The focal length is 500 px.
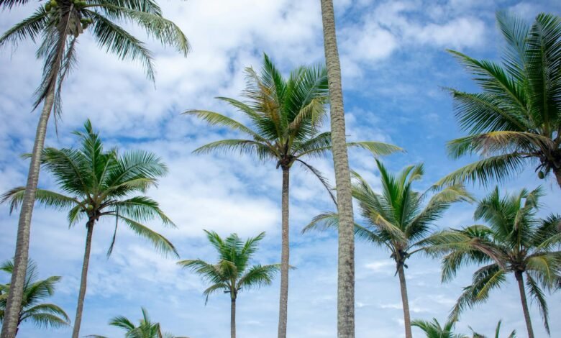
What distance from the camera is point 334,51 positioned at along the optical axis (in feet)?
30.9

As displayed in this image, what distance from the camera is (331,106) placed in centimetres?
900

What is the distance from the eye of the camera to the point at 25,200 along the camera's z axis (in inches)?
466

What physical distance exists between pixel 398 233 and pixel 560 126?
5891mm

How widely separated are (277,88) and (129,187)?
20.7ft

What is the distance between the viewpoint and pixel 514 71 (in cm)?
1381

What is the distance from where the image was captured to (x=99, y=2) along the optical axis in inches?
555

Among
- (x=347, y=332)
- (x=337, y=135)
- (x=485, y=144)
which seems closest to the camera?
(x=347, y=332)

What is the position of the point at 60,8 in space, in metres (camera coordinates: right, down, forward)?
(-5.86, -4.29, 13.24)

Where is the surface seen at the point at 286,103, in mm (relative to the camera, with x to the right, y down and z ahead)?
(206, -2213, 16703)

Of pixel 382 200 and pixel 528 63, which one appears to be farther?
pixel 382 200

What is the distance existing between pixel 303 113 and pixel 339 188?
7.06 meters

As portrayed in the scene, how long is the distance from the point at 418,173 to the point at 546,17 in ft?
27.4

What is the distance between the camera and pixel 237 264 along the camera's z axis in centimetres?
2475

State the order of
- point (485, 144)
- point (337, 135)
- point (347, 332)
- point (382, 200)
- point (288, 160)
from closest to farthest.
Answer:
point (347, 332)
point (337, 135)
point (485, 144)
point (288, 160)
point (382, 200)

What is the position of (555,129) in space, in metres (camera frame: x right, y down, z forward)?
(7.21, -1.03, 13.02)

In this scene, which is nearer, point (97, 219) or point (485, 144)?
point (485, 144)

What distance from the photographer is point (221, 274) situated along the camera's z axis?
24.1m

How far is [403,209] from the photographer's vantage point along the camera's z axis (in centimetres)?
1947

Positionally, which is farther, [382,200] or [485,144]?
[382,200]

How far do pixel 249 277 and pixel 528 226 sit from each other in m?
12.8

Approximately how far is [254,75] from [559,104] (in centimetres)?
909

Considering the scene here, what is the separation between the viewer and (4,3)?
13461mm
